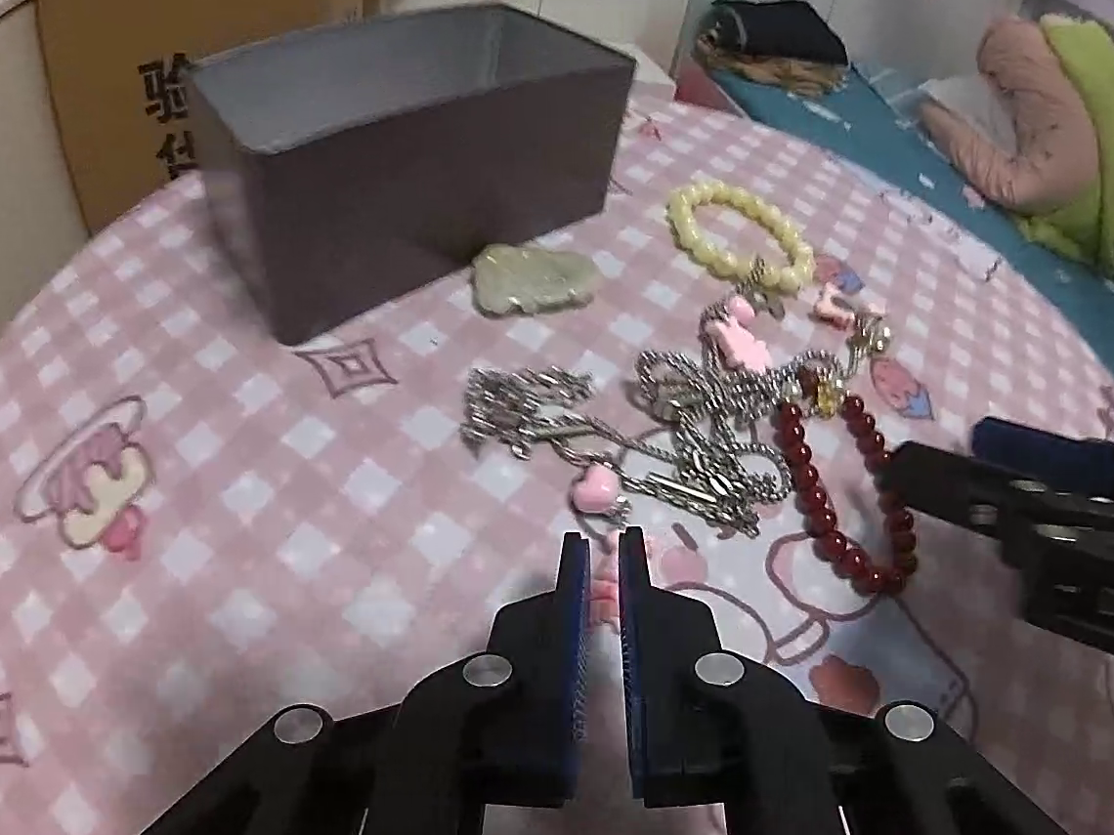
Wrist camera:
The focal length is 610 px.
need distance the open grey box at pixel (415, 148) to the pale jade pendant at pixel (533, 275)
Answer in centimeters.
Roughly 6 centimeters
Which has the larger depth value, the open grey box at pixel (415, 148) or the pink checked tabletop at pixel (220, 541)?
The open grey box
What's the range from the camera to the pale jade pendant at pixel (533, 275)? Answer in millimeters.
Roughly 198 millimeters
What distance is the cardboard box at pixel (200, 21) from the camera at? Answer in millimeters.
Roughly 513 millimeters
